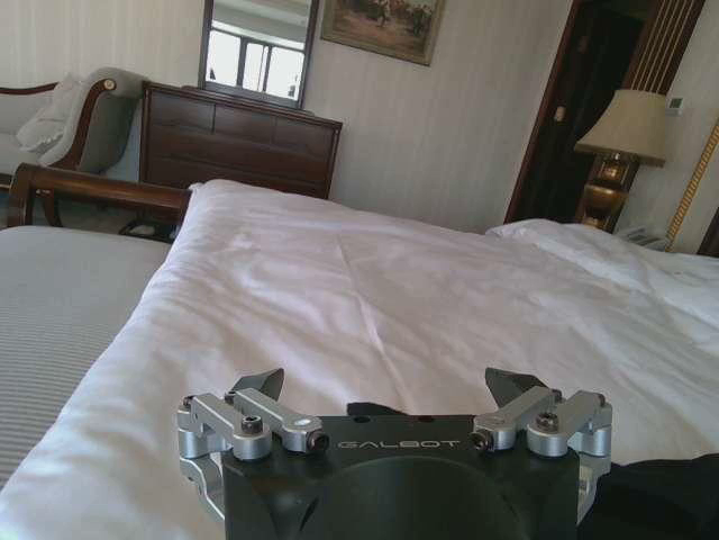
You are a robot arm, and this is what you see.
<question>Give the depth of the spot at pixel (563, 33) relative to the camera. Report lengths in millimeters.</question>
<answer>3218 millimeters</answer>
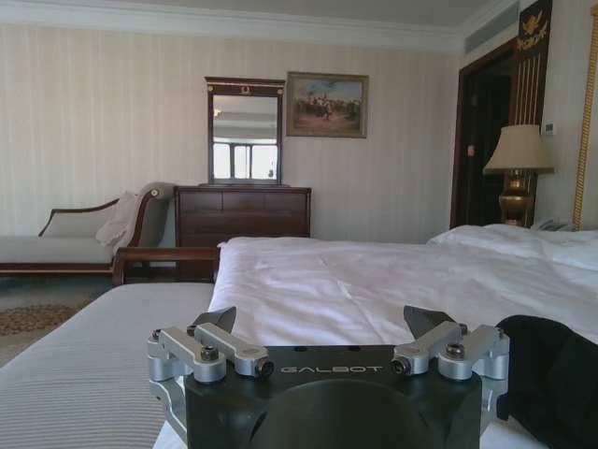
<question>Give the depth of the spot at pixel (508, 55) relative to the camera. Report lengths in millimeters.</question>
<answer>3039 millimeters</answer>
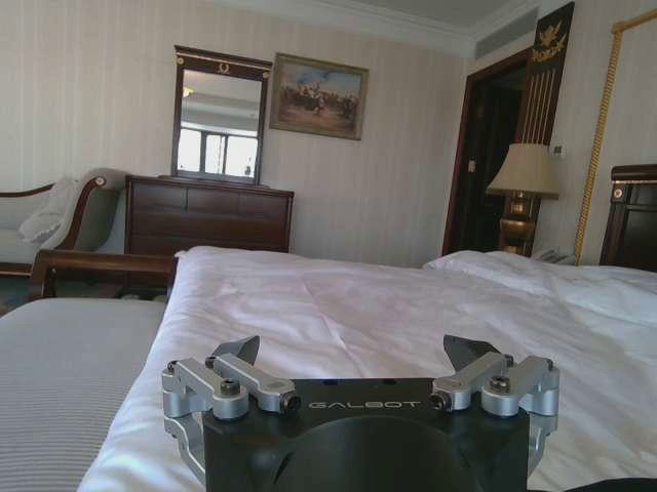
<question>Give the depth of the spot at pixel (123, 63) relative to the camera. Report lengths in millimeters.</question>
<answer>3042 millimeters</answer>
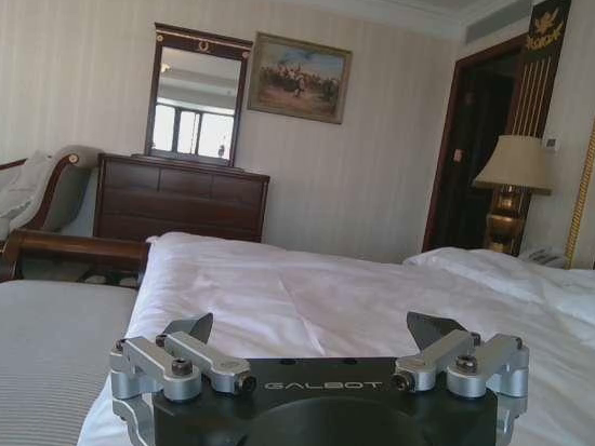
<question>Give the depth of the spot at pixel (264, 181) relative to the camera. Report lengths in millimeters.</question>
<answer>3053 millimeters</answer>
